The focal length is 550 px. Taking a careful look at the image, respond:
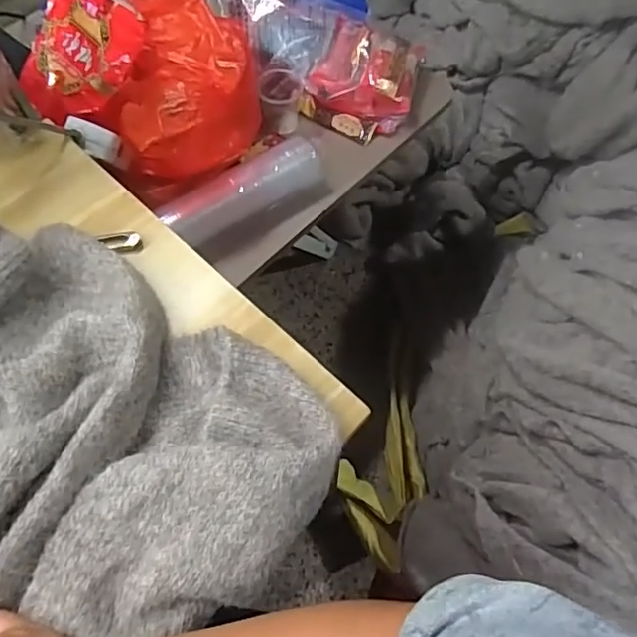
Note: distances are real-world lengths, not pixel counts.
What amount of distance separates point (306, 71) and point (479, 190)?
1.931ft

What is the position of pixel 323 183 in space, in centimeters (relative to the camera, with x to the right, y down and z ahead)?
(0.8, -19.0, 76.6)

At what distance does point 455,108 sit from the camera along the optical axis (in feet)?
4.121

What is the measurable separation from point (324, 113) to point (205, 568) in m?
0.655

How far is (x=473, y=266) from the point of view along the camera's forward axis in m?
1.197

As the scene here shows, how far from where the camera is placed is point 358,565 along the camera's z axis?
1074 mm

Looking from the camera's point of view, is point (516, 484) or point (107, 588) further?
point (516, 484)

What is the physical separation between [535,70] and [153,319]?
105.1 centimetres

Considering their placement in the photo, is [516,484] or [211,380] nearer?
[211,380]

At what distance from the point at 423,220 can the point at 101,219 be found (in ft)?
2.797

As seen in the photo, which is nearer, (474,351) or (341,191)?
(341,191)

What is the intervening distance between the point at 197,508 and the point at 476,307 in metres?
0.897

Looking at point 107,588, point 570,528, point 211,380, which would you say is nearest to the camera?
point 107,588

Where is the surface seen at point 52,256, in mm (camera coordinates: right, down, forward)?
(-249, -59, 527)

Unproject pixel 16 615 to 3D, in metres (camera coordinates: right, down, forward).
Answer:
(-0.209, 0.206, 0.404)

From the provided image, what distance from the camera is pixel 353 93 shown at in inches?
32.03

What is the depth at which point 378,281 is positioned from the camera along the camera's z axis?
4.230ft

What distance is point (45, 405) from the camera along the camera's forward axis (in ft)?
1.469

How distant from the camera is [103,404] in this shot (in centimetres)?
43.3

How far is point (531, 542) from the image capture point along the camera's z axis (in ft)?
2.584

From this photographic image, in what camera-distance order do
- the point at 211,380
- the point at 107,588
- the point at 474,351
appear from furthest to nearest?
the point at 474,351 → the point at 211,380 → the point at 107,588

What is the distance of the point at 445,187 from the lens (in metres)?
1.224

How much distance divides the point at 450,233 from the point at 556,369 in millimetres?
509
